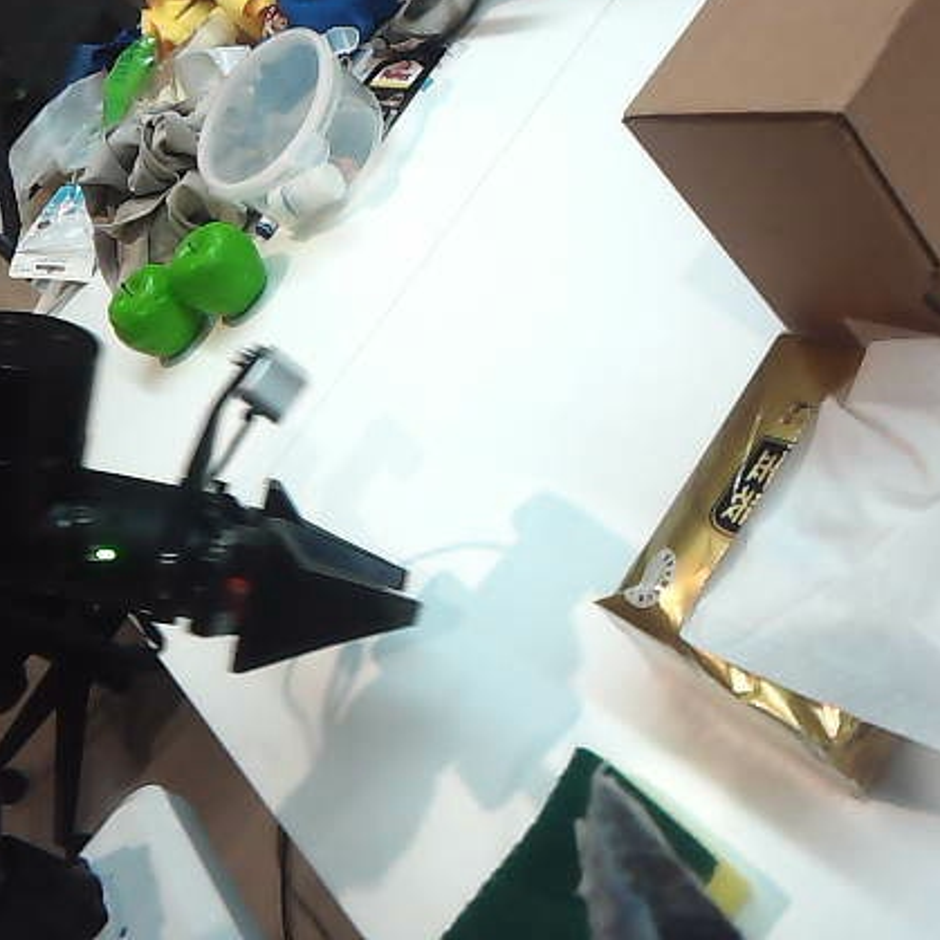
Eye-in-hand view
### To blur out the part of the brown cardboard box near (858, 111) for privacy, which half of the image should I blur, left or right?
Right.

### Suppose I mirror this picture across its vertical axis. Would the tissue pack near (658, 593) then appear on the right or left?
Left.

